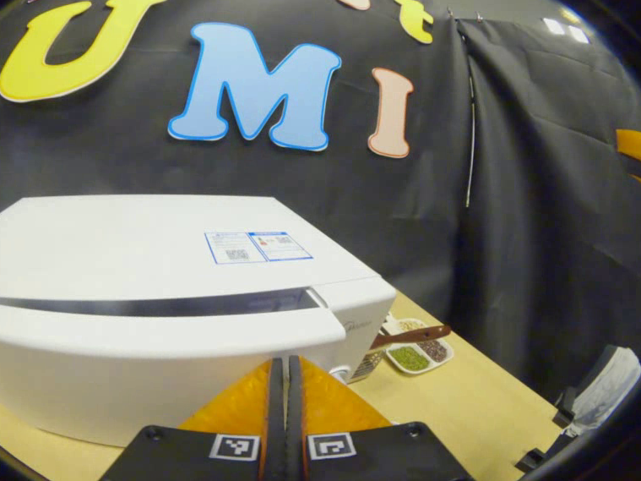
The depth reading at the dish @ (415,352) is fifty centimetres.
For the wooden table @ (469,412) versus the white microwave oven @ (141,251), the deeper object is the wooden table.
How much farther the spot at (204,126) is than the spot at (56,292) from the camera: thirty-three centimetres.
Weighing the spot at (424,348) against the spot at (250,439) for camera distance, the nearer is the spot at (250,439).
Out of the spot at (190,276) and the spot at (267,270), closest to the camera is the spot at (190,276).
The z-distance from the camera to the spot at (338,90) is fifty-seven centimetres.
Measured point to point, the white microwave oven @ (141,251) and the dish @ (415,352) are fifty-four centimetres apart.
